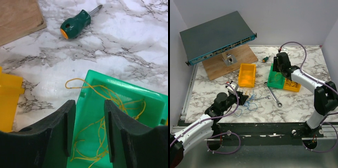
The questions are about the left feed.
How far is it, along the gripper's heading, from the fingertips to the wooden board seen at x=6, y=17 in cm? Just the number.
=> 19.2
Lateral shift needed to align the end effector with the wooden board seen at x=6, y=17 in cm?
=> left by 16.6
